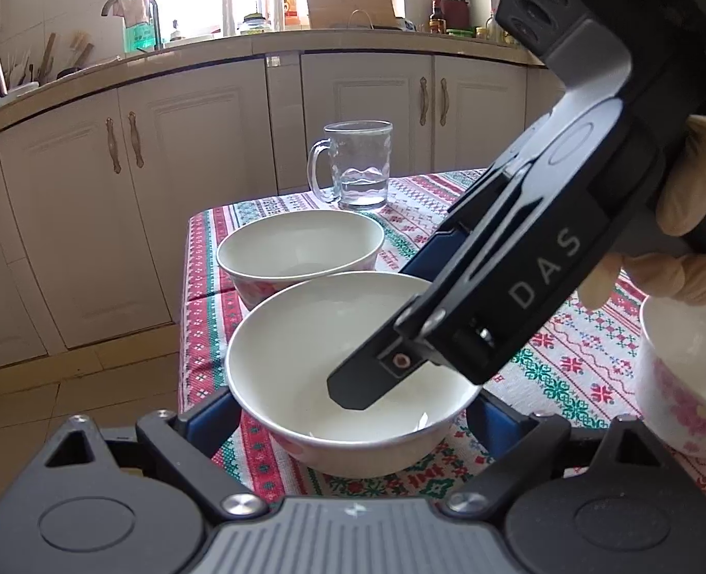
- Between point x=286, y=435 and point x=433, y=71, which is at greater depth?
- It's point x=433, y=71.
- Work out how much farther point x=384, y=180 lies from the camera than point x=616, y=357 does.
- The gap is 0.231 m.
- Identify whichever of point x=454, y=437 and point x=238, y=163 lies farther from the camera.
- It would be point x=238, y=163.
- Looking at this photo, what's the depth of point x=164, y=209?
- Roughly 0.892 m.
